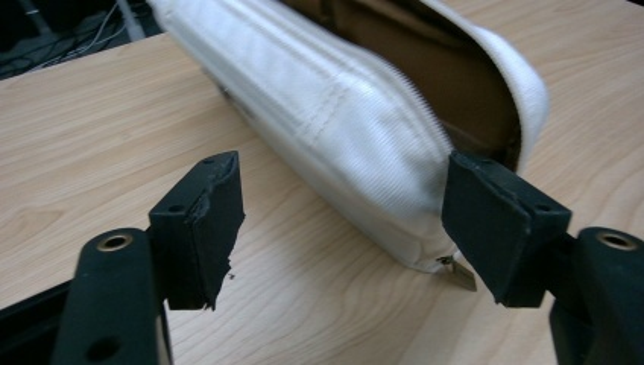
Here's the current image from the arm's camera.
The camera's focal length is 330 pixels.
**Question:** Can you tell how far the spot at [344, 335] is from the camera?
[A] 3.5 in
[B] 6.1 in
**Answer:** B

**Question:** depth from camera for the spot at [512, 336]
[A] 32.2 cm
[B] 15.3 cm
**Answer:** B

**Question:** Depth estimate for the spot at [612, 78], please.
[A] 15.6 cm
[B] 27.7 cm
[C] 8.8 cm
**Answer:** B

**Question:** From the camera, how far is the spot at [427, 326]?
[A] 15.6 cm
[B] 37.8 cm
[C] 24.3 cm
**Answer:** A

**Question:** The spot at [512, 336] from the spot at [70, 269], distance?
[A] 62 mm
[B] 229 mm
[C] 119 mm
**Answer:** B

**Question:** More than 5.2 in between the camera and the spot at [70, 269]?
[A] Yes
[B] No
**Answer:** A

